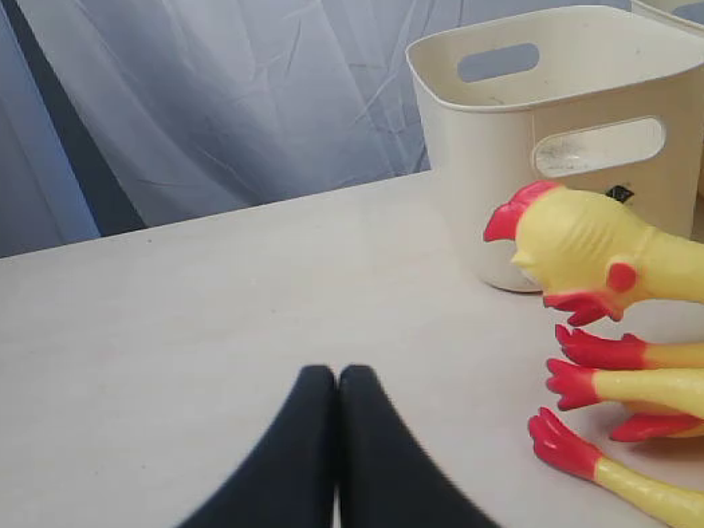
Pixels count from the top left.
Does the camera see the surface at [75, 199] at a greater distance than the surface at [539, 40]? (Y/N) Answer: Y
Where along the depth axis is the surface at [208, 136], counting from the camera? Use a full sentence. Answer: In this image, the depth of the surface at [208, 136] is roughly 86.9 cm.
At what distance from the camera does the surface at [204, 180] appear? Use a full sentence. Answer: The surface at [204, 180] has a depth from the camera of 91.8 cm.
